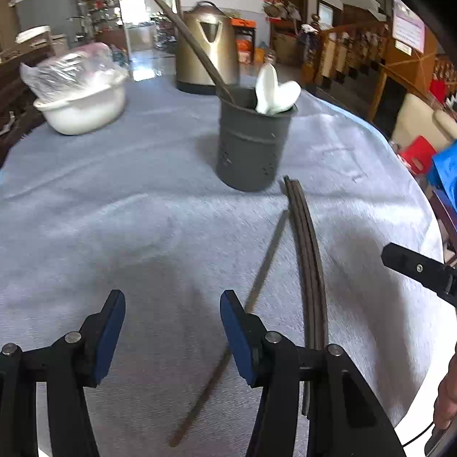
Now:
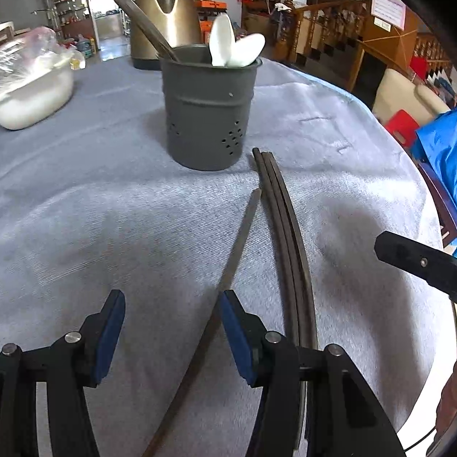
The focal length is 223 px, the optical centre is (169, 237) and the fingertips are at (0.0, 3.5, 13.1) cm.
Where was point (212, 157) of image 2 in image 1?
[253, 181]
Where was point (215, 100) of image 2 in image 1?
[260, 138]
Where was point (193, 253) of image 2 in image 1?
[237, 255]
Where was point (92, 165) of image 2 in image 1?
[151, 178]
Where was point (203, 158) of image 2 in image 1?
[245, 182]
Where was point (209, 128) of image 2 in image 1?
[255, 159]
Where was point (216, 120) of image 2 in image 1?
[261, 154]
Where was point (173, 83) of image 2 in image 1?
[228, 120]
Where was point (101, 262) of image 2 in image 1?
[166, 258]
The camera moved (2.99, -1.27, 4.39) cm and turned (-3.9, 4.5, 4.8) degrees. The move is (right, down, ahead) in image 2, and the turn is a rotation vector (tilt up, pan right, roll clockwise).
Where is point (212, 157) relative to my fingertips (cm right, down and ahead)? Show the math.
Match in image 1: (253, 181)
Lens distortion: too large to triangulate
Estimated depth ≈ 17.5 cm
Right of the camera ≈ 3.6 cm
Down from the camera ≈ -6.8 cm
From the fingertips = (right, down, depth) - fingertips = (3.6, -6.8, 17.5) - (0.0, 3.5, 13.1) = (3.6, -10.3, 4.4) cm
Is that point where the fingertips would close? no
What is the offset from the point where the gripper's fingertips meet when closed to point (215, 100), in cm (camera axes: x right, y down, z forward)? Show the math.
Match in image 1: (260, 138)
Lens distortion: too large to triangulate
Estimated depth ≈ 12.8 cm
Right of the camera ≈ 3.1 cm
Down from the camera ≈ -9.4 cm
From the fingertips = (right, down, depth) - fingertips = (3.1, -9.4, 12.8) - (0.0, 3.5, 13.1) = (3.1, -12.9, -0.3) cm
Is that point where the fingertips would close? no
